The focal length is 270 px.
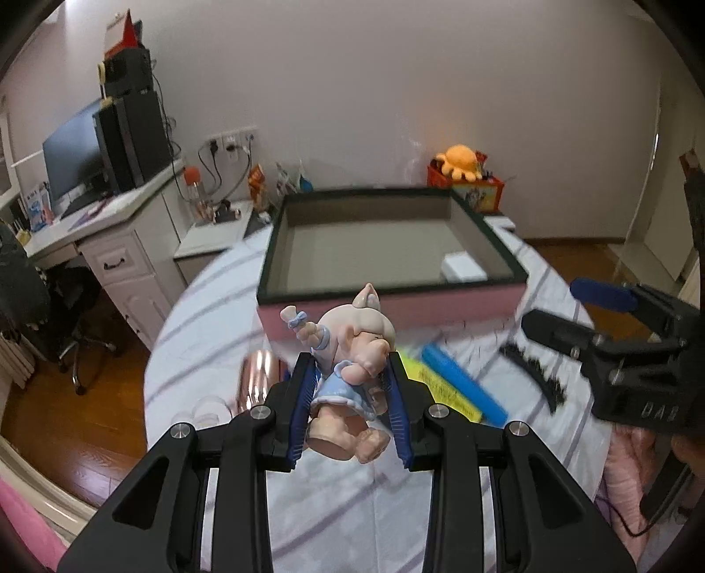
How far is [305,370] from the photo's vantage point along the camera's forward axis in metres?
0.103

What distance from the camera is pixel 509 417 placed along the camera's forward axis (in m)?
0.187

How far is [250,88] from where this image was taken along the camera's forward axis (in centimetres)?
83.8

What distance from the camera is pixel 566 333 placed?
0.097 metres

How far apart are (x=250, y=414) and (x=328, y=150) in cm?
118.8

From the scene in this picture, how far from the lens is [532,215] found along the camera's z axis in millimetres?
1425

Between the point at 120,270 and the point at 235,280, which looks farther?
the point at 120,270

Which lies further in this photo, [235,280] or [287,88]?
[287,88]

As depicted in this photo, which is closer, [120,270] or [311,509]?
[311,509]

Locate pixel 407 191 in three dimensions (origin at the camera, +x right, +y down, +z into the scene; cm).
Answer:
(9.9, -15.8, 40.9)

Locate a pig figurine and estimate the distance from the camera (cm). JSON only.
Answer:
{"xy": [348, 353], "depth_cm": 10.3}

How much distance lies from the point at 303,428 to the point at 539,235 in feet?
6.747

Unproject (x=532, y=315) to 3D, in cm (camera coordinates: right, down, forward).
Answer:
(9.7, 1.3, 11.7)

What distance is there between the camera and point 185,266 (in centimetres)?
93.3

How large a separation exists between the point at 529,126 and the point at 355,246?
1.451 meters

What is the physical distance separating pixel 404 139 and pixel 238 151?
712 mm

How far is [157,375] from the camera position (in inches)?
8.93

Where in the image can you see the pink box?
(388, 309)

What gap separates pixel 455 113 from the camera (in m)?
0.994
